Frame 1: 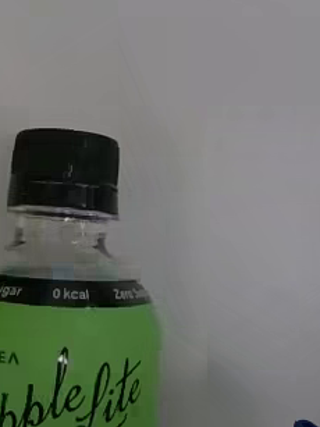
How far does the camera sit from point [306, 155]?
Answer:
around 18.8 cm
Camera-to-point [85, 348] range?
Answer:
around 12.3 cm
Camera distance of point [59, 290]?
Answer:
around 12.6 cm
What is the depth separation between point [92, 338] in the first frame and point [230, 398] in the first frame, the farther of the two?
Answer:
around 6.2 cm
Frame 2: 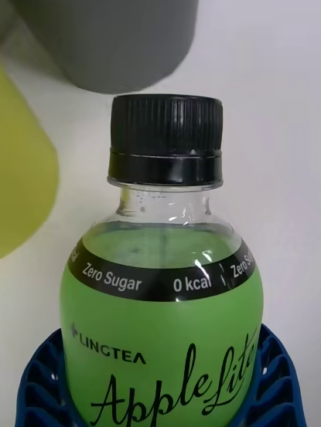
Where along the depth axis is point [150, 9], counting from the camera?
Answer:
around 21.4 cm
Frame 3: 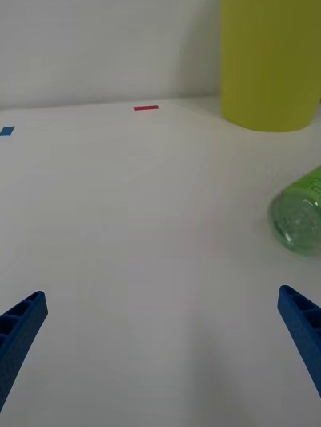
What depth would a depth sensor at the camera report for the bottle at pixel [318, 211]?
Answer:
around 25.7 cm
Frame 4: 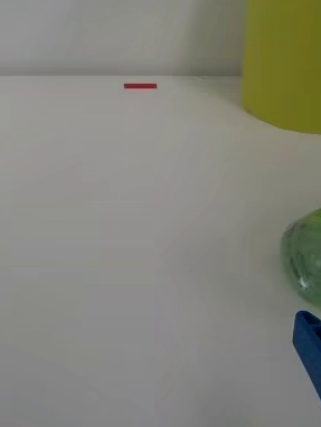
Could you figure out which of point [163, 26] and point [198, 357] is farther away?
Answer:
point [163, 26]
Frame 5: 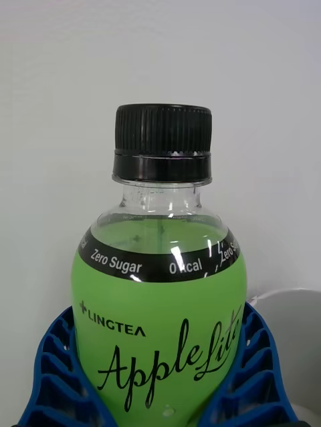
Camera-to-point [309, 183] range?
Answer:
around 36.5 cm
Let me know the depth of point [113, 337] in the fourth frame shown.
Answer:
around 28.0 cm
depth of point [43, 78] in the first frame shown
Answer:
around 18.4 cm
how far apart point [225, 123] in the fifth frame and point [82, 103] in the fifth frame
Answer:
around 15.3 cm
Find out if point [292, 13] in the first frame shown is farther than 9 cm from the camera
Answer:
yes
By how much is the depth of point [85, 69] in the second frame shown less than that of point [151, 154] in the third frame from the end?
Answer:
18.9 cm
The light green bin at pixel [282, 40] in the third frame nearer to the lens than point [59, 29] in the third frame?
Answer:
yes
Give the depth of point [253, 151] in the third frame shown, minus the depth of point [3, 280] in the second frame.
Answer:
18.8 cm
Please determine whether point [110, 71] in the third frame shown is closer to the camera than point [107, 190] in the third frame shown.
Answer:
no
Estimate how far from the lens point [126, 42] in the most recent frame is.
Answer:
around 23.8 cm
